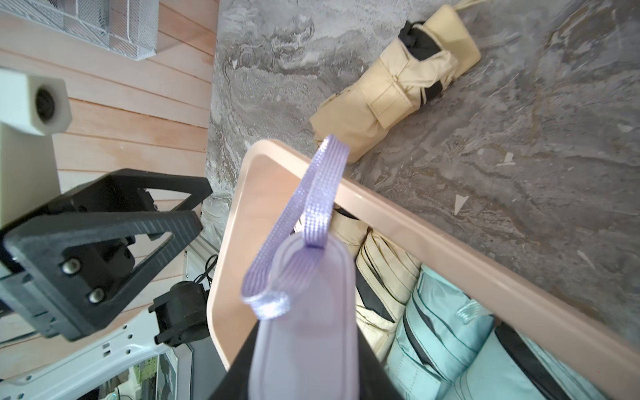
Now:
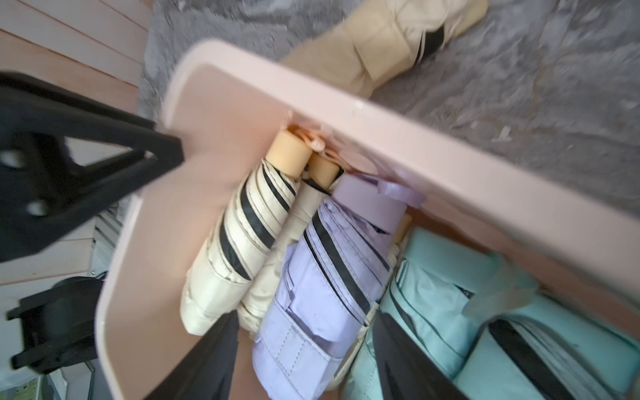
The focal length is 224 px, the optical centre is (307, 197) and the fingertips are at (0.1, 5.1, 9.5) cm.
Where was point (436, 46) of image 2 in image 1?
[437, 92]
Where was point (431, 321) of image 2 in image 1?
[446, 321]
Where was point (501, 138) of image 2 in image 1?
[506, 162]
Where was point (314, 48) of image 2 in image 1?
[336, 107]
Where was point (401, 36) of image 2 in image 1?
[402, 93]
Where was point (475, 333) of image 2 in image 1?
[484, 333]
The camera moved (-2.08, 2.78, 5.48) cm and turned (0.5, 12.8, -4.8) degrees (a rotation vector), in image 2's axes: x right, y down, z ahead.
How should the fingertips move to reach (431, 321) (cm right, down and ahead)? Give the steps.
Match in image 1: (446, 321)
Lens distortion: small
Corrected for the turn = (446, 321) rotated by (-0.5, -12.8, 4.8) degrees = (375, 320)
Parallax in x = 375 - 431 = -56 px
Pixels from centre = 375 - 307 = 68 px
Depth = (focal length * move right - pixels from centre * move ahead) / parallax = (224 * (-2.08) - 68 * 5.48) / (-56) = (-465.92 - 372.64) / (-56) = -838.56 / (-56) = 15.0 cm
Right of the camera ~ 8.4 cm
Down from the camera ~ 7.8 cm
Offset = (right, down, depth) - fingertips = (8.4, 7.8, 15.0) - (0.1, 5.1, 9.5) = (8.3, 2.7, 5.5) cm
Between the fingers? no
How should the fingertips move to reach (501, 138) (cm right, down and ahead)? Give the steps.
Match in image 1: (506, 162)
Lens distortion: small
Corrected for the turn = (506, 162) rotated by (-0.5, -12.8, 4.8) degrees = (432, 181)
Parallax in x = 432 - 501 = -69 px
Pixels from centre = 432 - 307 = 125 px
Depth = (focal length * move right - pixels from centre * move ahead) / parallax = (224 * (-2.08) - 125 * 5.48) / (-69) = (-465.92 - 685) / (-69) = -1150.92 / (-69) = 16.7 cm
Right of the camera ~ 14.6 cm
Down from the camera ~ -4.1 cm
Offset = (right, down, depth) - fingertips = (14.6, -4.1, 16.7) - (0.1, 5.1, 9.5) = (14.5, -9.2, 7.2) cm
Between the fingers? no
